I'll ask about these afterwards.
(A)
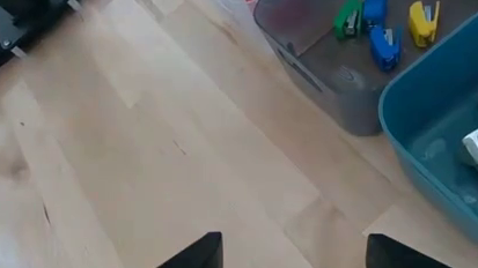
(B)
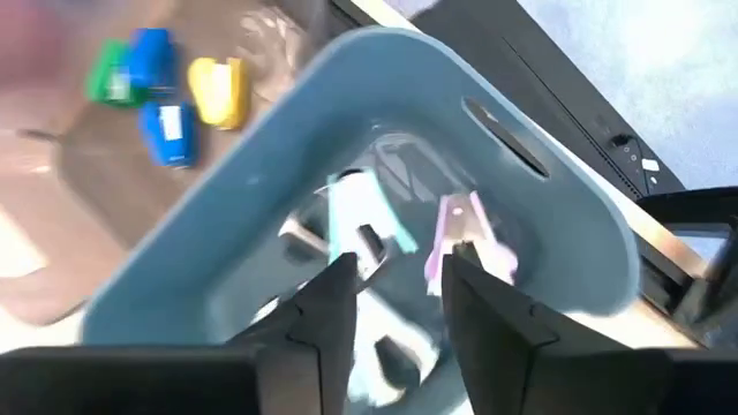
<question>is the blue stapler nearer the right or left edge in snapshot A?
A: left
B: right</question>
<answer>B: right</answer>
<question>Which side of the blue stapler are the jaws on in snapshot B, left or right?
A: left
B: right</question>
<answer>B: right</answer>
